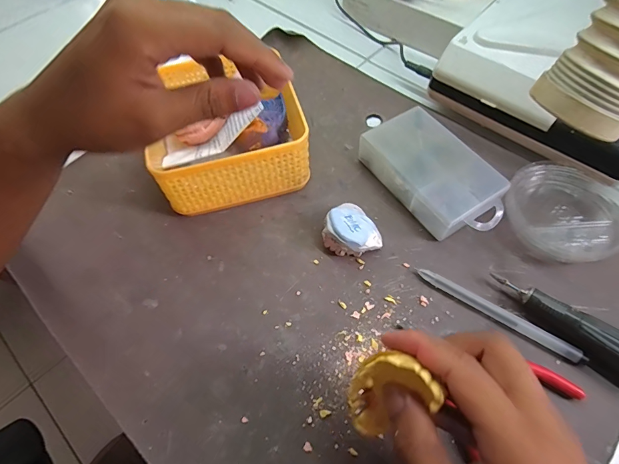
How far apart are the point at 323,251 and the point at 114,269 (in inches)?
6.93

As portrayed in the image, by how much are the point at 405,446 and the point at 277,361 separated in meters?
0.122

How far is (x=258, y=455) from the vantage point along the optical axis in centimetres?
24.4

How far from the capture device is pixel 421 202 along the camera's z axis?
1.027ft

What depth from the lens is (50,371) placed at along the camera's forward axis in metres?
1.036

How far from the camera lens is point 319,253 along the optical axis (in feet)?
1.040

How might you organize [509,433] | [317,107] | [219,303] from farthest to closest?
[317,107] → [219,303] → [509,433]

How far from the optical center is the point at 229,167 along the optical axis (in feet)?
0.981

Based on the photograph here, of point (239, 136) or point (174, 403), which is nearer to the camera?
point (174, 403)

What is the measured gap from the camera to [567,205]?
1.055 ft

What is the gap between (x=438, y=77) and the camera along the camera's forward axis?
36.9 centimetres

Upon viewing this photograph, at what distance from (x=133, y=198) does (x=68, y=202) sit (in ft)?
0.199

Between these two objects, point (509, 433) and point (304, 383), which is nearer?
point (509, 433)

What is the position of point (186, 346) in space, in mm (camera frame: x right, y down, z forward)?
(-93, 87, 283)

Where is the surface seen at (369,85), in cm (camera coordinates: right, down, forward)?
(6.7, -16.5, 42.1)

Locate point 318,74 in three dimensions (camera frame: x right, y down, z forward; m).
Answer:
(0.010, -0.182, 0.431)

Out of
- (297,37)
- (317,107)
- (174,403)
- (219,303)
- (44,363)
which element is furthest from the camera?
(44,363)

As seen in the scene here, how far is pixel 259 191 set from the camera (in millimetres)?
334

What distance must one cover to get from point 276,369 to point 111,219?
7.93 inches

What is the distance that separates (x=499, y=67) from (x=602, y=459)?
307 mm

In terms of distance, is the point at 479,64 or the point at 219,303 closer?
the point at 219,303

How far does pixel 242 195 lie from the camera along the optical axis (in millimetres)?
330

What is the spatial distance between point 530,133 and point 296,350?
280 millimetres
